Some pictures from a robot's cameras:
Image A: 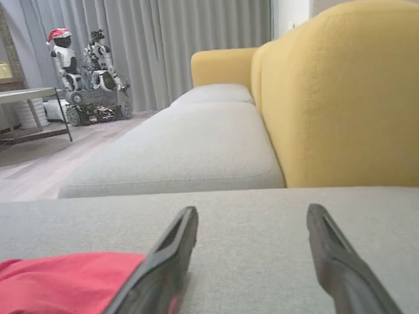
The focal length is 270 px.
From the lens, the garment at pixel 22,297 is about 0.20 m away.
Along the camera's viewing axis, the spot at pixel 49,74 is 3.89 m out.
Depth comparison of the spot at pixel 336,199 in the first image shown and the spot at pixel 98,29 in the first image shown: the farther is the spot at pixel 98,29 in the first image shown.
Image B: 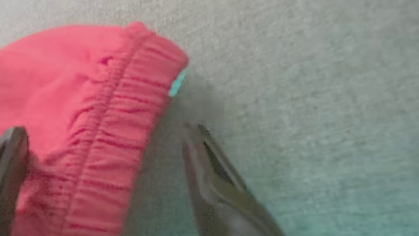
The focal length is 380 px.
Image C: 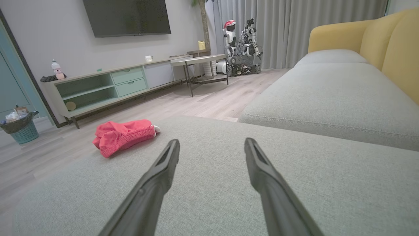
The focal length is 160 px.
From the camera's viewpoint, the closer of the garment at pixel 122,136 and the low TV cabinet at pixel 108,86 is the garment.
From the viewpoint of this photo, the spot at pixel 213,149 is 0.33 m away.
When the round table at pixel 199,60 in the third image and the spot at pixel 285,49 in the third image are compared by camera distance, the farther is the spot at pixel 285,49 in the third image.
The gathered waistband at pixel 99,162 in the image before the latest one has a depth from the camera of 0.10 m.
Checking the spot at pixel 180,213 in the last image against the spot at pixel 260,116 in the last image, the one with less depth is the spot at pixel 180,213 in the last image.
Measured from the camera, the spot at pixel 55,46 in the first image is 3.55 m away.
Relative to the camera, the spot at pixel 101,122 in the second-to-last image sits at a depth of 0.11 m.
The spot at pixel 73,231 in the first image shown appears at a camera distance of 0.38 m.
